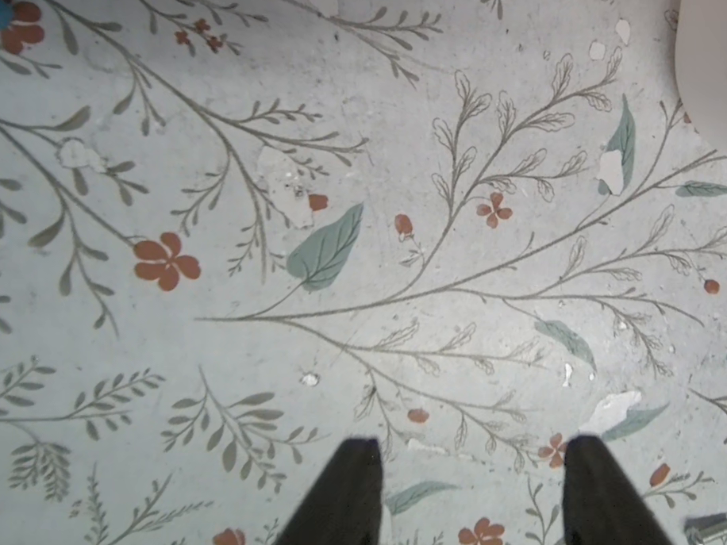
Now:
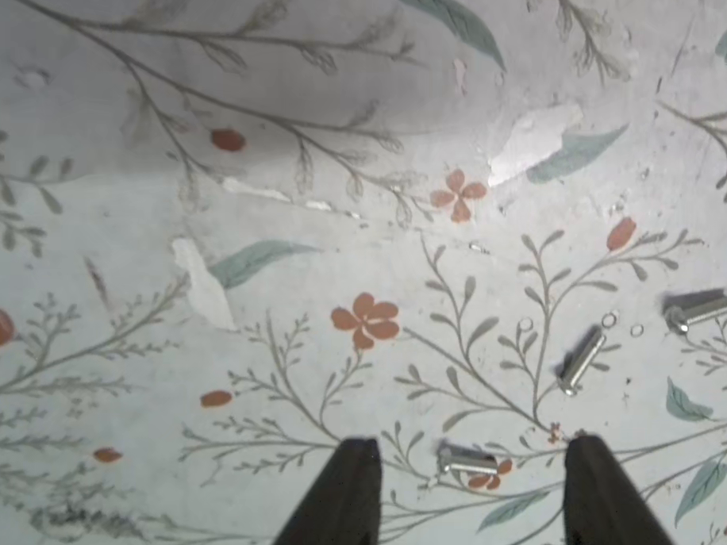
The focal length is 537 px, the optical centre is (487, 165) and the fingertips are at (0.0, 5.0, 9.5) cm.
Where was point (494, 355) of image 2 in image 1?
out of view
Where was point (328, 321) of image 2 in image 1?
[456, 538]
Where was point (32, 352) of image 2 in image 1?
out of view
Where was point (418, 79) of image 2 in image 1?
[542, 377]
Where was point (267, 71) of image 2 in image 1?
[451, 373]
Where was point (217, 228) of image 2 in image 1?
[396, 473]
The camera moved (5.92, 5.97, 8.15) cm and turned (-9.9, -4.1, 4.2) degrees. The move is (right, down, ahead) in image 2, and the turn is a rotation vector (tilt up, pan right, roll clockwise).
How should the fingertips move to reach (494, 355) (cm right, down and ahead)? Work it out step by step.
In image 1: out of view, so can't triangulate
Depth ~ 17.4 cm
Right of the camera ~ 0.2 cm
Down from the camera ~ 5.8 cm
Offset = (right, down, depth) - fingertips = (0.2, 5.8, 17.4) - (0.0, 5.0, 9.5) = (0.2, 0.8, 7.9) cm
Between the fingers? no
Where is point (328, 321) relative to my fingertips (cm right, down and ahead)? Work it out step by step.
In image 1: (456, 538)
Lens distortion: small
With the camera's turn undone = (456, 538) rotated by (9.9, 4.1, -4.2) degrees = (517, 414)
Shift in x = 517 - 328 = 189 px
Pixels from centre = 517 - 487 = 30 px
Depth = (focal length * move right - pixels from centre * move ahead) / shift = (537 * 5.92 - 30 * 8.15) / 189 = (3179.04 - 244.5) / 189 = 2934.54 / 189 = 15.5 cm
Right of the camera ~ -4.6 cm
Down from the camera ~ 4.3 cm
Offset = (right, down, depth) - fingertips = (-4.6, 4.3, 15.5) - (0.0, 5.0, 9.5) = (-4.6, -0.7, 6.0) cm
Between the fingers? no
